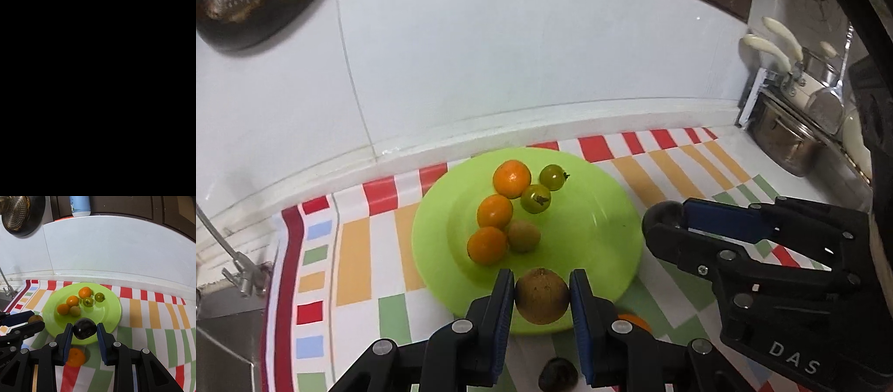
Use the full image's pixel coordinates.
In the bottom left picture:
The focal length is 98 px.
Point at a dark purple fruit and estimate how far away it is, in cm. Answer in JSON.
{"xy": [84, 330], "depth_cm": 11.0}
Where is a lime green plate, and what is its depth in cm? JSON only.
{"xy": [107, 307], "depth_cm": 27.0}
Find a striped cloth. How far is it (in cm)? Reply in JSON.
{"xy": [155, 333], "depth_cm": 20.0}
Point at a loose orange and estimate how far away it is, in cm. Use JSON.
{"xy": [75, 357], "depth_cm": 16.1}
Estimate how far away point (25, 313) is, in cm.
13.8
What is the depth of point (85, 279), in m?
0.344
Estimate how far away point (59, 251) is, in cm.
30.2
